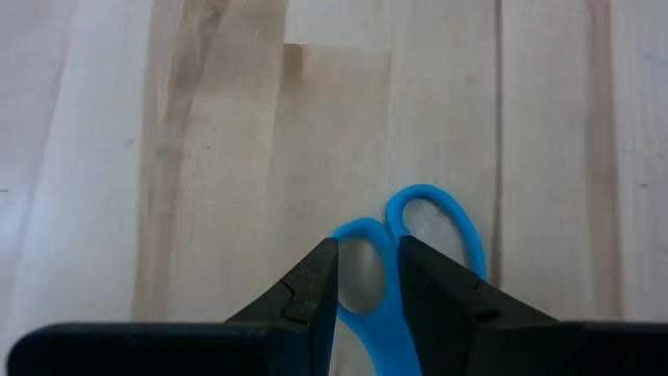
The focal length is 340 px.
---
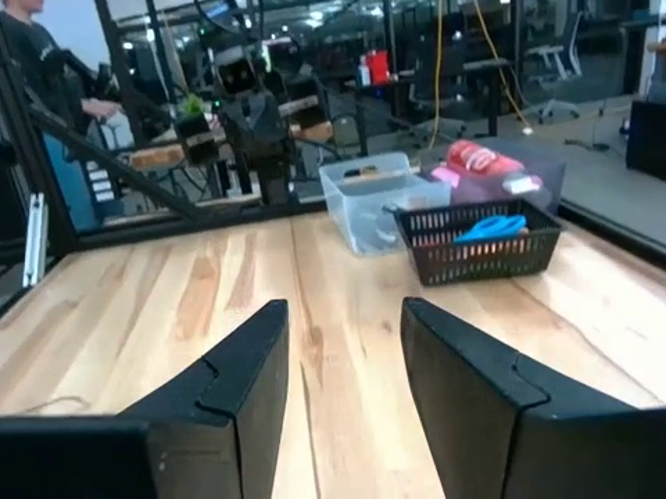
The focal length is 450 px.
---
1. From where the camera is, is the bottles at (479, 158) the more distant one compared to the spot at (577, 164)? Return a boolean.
False
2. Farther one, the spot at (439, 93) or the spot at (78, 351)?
The spot at (439, 93)
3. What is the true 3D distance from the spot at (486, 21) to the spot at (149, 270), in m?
4.898 m
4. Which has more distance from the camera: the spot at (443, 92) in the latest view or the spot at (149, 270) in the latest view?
The spot at (443, 92) in the latest view
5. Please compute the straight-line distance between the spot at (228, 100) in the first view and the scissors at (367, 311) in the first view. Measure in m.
0.094 m
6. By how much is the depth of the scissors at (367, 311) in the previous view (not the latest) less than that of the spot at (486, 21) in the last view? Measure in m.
4.432 m
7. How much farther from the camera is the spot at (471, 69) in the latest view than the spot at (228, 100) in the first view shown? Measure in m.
4.559 m
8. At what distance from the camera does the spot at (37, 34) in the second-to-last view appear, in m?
0.136 m
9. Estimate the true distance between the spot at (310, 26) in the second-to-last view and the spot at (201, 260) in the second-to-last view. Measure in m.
0.100 m
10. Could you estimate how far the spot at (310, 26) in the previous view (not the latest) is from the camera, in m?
0.136 m
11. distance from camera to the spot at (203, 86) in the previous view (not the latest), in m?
0.132 m
